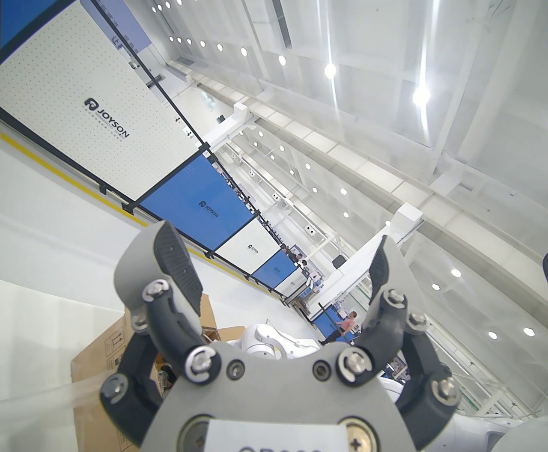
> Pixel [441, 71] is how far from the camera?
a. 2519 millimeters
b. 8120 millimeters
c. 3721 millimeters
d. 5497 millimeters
d
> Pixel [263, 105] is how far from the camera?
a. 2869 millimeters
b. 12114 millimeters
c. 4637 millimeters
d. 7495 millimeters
b
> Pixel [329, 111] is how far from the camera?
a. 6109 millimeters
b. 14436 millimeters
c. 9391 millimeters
c
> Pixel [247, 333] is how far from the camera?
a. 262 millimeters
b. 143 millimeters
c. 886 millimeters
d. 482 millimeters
d
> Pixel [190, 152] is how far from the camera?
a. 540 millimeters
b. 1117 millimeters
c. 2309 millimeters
c
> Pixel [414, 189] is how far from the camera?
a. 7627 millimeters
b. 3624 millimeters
a
